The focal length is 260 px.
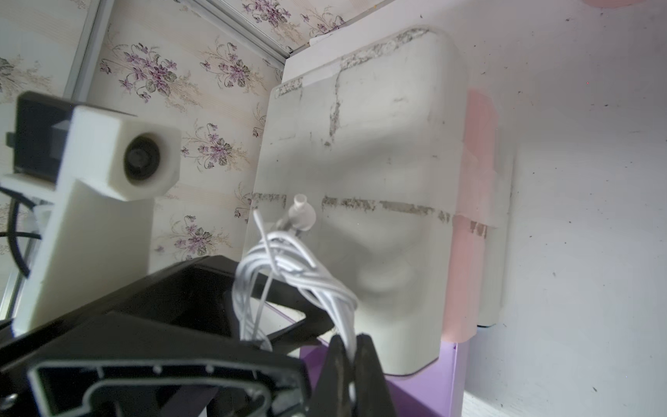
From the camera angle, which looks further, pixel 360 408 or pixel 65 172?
pixel 65 172

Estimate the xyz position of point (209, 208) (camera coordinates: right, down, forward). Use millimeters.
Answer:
(-331, -1, 718)

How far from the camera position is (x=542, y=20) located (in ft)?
1.009

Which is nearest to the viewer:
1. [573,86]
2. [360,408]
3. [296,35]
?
[360,408]

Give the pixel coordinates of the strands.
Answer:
[293, 268]

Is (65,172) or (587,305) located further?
(587,305)

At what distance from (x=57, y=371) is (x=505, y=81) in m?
0.441

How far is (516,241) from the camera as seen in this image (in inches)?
11.39

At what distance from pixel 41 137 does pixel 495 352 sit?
386 millimetres

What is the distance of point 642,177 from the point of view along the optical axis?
0.750ft

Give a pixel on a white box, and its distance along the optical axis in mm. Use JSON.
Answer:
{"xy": [373, 150], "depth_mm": 163}

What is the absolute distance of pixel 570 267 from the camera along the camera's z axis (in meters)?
0.254

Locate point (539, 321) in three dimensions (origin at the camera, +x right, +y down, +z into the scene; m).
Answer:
(0.215, 0.110, 0.264)

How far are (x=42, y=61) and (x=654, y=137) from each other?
2.929 feet

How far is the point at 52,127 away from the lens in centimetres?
9.8

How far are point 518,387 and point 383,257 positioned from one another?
0.253 metres

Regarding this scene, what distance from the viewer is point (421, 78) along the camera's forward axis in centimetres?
14.6

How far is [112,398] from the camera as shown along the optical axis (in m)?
0.085

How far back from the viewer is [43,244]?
0.299 ft
